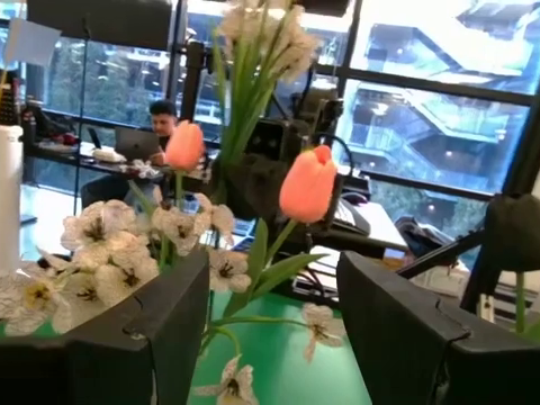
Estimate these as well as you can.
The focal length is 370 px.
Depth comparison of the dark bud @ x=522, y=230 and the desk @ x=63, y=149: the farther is the desk.
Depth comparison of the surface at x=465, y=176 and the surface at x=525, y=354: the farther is the surface at x=465, y=176.
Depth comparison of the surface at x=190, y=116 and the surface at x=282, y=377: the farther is the surface at x=190, y=116.
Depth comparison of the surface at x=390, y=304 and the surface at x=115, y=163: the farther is the surface at x=115, y=163.
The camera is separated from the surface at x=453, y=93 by 3.294 meters.
